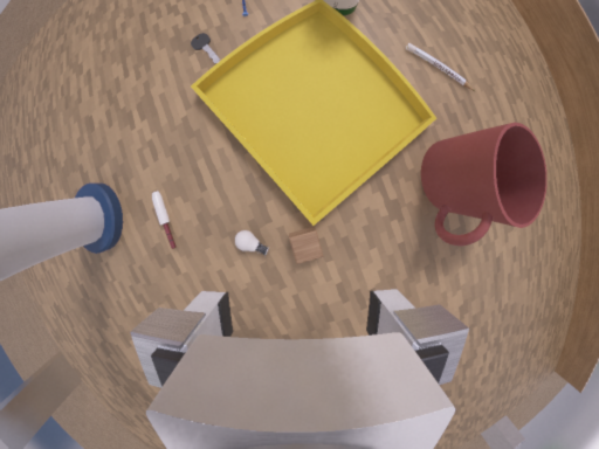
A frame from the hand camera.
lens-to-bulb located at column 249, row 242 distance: 9.1 inches.
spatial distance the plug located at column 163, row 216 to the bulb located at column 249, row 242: 4.0 inches.
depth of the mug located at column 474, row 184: 6.2 inches.
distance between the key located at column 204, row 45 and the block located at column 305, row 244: 10.1 inches.
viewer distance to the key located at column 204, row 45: 8.2 inches.
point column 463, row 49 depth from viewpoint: 8.5 inches.
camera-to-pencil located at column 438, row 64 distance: 8.4 inches.
